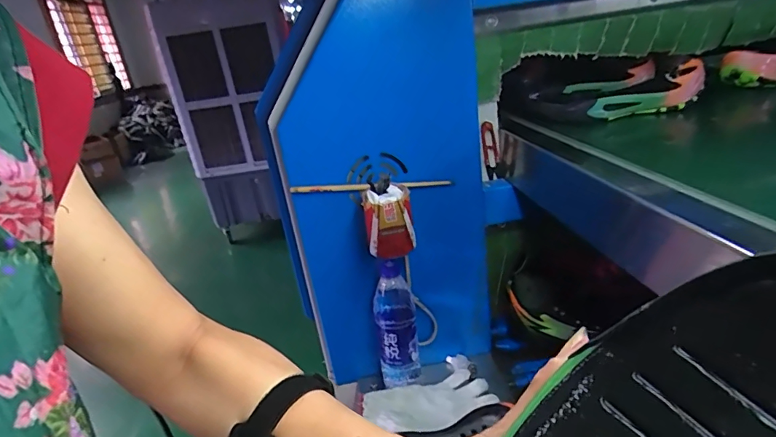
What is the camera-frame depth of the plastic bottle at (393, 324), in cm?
71.1
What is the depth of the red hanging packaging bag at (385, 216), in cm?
63.7
